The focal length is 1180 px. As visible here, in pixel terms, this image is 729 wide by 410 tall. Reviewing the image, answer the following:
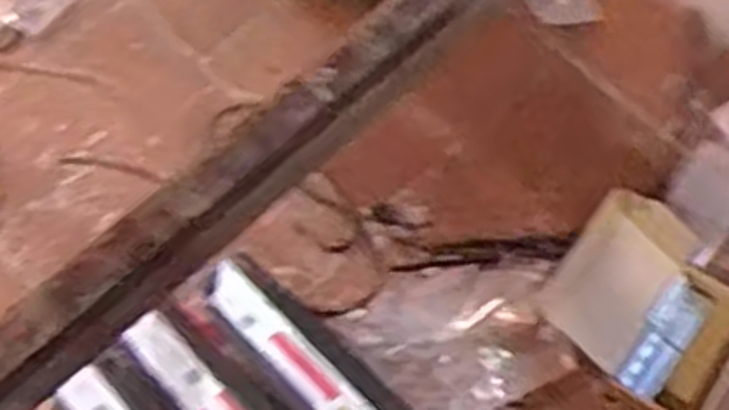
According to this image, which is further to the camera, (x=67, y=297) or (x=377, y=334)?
(x=377, y=334)

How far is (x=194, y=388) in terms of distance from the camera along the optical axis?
4.694 ft

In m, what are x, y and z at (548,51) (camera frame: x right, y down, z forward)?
(0.271, -0.227, 1.726)

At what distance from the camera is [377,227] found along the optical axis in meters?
1.66

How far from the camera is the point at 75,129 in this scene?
1.79m

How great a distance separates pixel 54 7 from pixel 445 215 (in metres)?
0.72

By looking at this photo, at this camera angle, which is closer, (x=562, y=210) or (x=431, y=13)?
(x=431, y=13)

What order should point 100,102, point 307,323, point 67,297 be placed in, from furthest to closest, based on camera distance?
point 100,102, point 307,323, point 67,297

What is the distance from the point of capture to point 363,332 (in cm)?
159.3

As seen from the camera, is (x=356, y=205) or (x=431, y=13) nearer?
(x=431, y=13)

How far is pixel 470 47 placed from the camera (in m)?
1.72

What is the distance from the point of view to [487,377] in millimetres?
1531

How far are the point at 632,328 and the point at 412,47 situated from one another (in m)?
0.81

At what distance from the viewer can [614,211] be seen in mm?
1468

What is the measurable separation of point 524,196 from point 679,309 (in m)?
0.29

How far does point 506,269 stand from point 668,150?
0.29m

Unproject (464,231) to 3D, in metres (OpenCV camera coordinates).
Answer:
(0.135, 0.035, 1.590)

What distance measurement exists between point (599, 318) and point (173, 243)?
85.9 cm

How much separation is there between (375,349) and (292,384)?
172mm

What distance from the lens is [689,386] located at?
4.830ft

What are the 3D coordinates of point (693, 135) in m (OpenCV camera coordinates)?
(0.452, -0.095, 1.590)

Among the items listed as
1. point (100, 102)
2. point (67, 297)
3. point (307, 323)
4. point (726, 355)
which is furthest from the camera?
point (100, 102)

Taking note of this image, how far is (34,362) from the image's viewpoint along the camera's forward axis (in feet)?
2.41
